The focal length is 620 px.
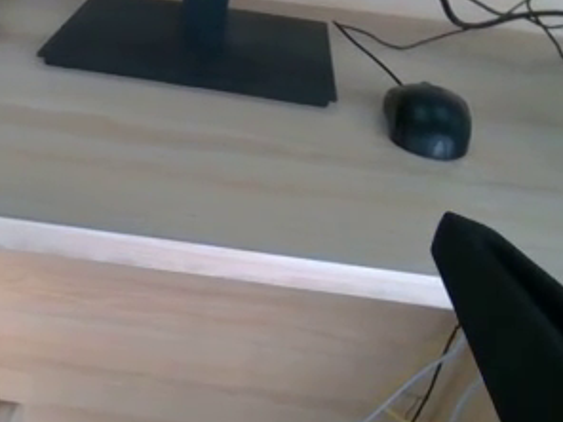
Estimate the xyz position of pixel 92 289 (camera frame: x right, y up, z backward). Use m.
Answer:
(-0.257, -0.109, -0.813)

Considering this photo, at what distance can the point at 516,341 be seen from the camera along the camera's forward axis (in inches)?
4.33

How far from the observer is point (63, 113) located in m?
0.365

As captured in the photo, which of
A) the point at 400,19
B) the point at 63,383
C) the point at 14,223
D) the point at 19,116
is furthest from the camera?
the point at 63,383

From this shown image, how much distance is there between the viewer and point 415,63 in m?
0.563

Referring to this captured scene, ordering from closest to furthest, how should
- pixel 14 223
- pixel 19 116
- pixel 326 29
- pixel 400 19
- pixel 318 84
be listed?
1. pixel 14 223
2. pixel 19 116
3. pixel 318 84
4. pixel 326 29
5. pixel 400 19

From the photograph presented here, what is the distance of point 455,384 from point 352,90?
55.0 cm

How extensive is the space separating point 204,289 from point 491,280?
0.732 metres

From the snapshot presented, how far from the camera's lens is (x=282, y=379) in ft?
3.018

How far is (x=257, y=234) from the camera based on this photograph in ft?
1.006

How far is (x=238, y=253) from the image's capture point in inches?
11.57

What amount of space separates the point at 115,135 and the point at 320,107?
0.151 meters

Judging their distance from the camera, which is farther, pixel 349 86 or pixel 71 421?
pixel 71 421

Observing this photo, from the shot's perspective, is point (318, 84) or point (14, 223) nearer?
point (14, 223)

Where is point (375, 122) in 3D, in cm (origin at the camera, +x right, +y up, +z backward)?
(6.0, 5.7, -44.0)

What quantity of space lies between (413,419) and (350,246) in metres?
0.735

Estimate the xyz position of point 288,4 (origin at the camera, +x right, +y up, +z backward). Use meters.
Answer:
(0.003, 0.212, -0.673)

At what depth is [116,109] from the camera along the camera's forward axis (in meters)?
0.381

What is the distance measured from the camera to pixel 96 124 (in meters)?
0.361

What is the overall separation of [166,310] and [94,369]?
166mm

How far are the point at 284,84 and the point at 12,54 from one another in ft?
0.641

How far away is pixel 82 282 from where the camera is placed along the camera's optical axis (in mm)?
804
